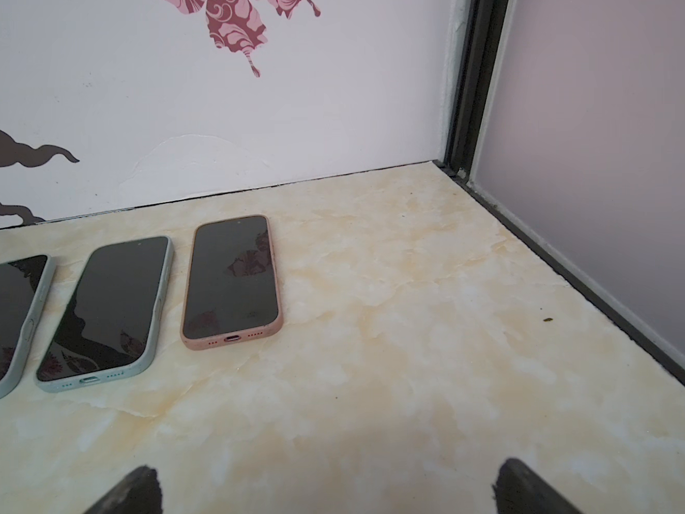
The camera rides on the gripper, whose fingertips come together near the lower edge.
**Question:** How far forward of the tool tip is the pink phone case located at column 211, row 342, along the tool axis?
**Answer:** 14.1 centimeters

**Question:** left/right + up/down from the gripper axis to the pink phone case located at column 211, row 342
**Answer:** Left by 7.7 centimeters, down by 5.8 centimeters

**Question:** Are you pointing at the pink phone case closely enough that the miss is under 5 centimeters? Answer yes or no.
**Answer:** No

